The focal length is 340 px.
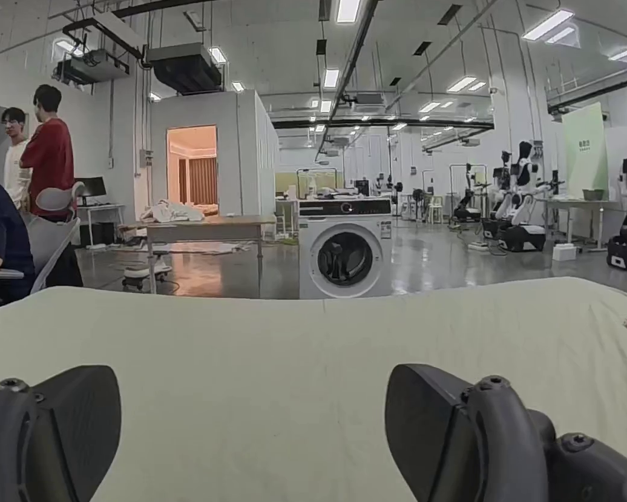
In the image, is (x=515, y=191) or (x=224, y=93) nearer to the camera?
(x=515, y=191)

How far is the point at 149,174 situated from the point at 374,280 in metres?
6.112

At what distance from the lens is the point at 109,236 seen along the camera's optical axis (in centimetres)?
547.5

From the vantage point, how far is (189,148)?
23.205 ft

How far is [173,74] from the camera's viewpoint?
530.0 cm

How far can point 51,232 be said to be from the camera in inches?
51.54

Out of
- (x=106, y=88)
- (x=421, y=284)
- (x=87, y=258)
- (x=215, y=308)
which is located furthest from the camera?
(x=106, y=88)

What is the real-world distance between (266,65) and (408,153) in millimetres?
4504

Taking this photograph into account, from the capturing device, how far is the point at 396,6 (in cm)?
648.1

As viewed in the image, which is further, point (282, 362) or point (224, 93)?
point (224, 93)

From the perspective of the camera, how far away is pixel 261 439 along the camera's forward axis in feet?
1.412

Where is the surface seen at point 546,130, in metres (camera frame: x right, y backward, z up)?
(5.049, -5.997, 2.320)

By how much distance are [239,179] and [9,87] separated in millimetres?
4695

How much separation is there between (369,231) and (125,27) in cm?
446.5

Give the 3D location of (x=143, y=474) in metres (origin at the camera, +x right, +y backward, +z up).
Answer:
(-0.191, -0.330, -0.282)

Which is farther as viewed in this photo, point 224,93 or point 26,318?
point 224,93

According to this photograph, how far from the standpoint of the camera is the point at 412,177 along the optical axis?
809.9 centimetres

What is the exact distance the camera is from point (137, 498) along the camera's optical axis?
0.291 m

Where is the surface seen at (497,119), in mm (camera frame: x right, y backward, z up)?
(4095, -6468, 2663)

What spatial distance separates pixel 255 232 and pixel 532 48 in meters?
7.664

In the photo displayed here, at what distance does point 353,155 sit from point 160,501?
27.276 feet

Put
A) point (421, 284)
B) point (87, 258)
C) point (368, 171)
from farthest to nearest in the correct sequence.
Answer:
point (368, 171), point (87, 258), point (421, 284)

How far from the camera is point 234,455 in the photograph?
0.396 m
